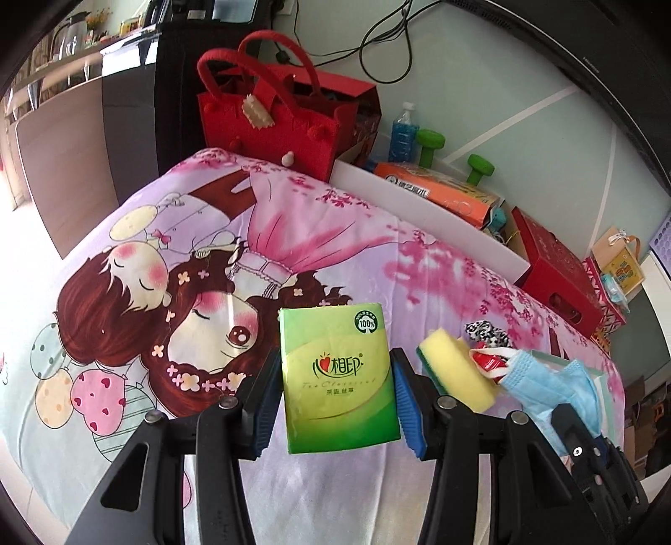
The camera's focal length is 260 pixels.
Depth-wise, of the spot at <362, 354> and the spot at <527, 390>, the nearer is the spot at <362, 354>.
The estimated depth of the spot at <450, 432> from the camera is six centimetres.
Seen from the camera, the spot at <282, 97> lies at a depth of twenty-seven centimetres.
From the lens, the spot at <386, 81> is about forty-nine centimetres away.
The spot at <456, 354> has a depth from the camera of eighteen centimetres.
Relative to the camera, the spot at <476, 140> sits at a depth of fifty-one centimetres.
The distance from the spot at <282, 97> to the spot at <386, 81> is forty centimetres.
